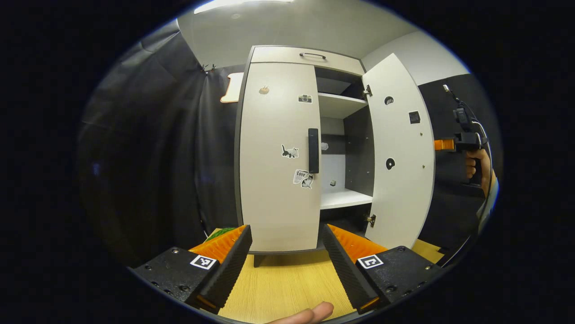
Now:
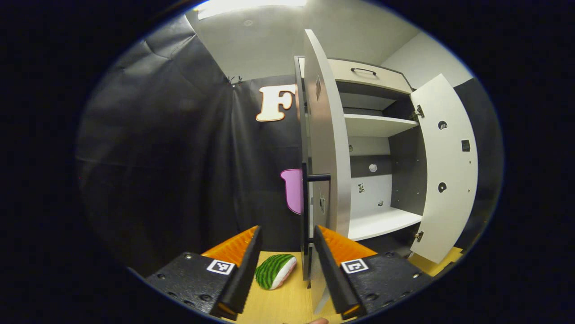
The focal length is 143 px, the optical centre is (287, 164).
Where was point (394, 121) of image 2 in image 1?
[337, 97]
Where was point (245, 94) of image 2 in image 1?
[215, 79]
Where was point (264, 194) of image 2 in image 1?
[221, 169]
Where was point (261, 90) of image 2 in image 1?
[229, 76]
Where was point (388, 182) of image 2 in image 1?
[342, 162]
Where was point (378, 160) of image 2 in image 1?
[330, 139]
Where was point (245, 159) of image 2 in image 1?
[207, 136]
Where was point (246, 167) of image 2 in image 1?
[207, 144]
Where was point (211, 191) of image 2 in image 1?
[174, 163]
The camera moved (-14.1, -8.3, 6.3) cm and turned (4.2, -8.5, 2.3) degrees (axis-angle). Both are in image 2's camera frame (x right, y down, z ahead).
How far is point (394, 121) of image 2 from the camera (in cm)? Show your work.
Match in image 1: (337, 97)
Lens distortion: too large to triangulate
Depth by eye ≈ 39.2 cm
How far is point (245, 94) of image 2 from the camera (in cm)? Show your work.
Match in image 1: (215, 79)
Lens distortion: too large to triangulate
Depth by eye ≈ 82.8 cm
